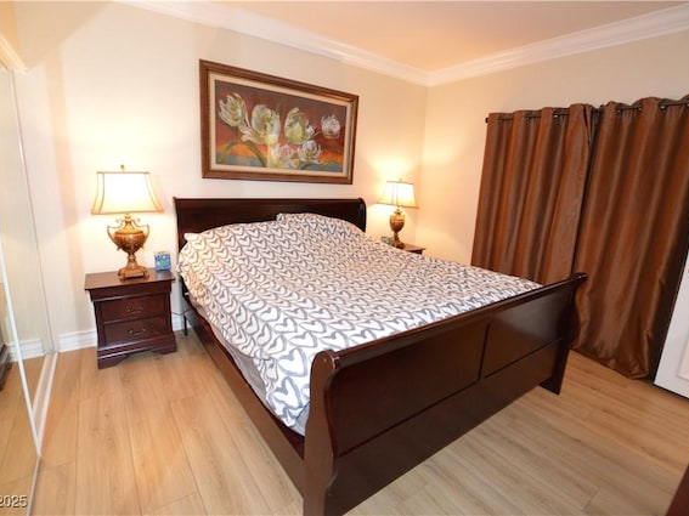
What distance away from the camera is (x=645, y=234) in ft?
8.12

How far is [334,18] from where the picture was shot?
2722 mm

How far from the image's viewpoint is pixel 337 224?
3.13m

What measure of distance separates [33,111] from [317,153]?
2.02m

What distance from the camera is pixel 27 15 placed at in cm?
212

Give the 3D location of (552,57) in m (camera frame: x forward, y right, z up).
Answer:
(2.97, 1.76, 1.69)

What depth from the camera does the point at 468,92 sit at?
3621 millimetres

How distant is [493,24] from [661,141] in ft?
4.77

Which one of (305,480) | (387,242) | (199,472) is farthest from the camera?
(387,242)

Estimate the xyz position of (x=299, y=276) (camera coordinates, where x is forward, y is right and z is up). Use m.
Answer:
(2.15, -0.27, -0.11)

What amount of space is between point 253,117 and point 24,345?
2142 mm

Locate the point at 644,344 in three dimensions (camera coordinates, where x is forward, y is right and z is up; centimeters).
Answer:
(249, 213, -61)

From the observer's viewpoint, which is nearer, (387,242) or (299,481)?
(299,481)

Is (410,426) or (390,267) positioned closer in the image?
(410,426)

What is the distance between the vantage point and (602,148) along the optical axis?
265cm

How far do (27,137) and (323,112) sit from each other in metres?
2.17

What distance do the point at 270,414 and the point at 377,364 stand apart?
0.57 metres

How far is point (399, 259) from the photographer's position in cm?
266

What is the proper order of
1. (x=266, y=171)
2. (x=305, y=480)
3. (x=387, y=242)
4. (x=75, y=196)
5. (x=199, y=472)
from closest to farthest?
(x=305, y=480) → (x=199, y=472) → (x=75, y=196) → (x=266, y=171) → (x=387, y=242)

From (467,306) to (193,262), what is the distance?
5.98ft

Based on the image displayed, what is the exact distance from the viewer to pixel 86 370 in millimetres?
2315

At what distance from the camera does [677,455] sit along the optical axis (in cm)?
181

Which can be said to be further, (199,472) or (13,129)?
(13,129)
